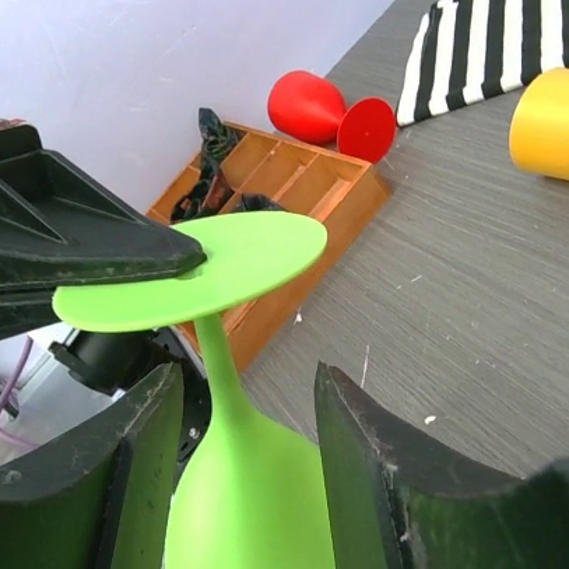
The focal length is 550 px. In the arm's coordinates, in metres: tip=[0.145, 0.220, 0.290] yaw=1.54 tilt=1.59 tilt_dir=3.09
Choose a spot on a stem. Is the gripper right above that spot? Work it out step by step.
Stem: pixel (229, 400)
Where the gripper would land: (247, 375)
Offset right in the image ≈ -0.015 m
Offset up in the image ≈ 0.004 m
Image right, in the arm's axes = (cos(yaw), sin(yaw)) = (cos(1.54), sin(1.54)) = (0.031, 1.000)
Image up, in the arm's axes = (-sin(yaw), cos(yaw)) = (-1.000, 0.031)
Move = offset right × image right + offset up × image up = -0.015 × (0.031, 1.000) + 0.004 × (-1.000, 0.031) = (-0.004, -0.015) m
Goal = tip + move = (0.145, 0.220) + (-0.004, -0.015) = (0.141, 0.205) m
Length of the move = √((-0.004)² + (-0.015)²) = 0.016 m
Lined up (within 0.02 m)? 0.016 < 0.02, so yes
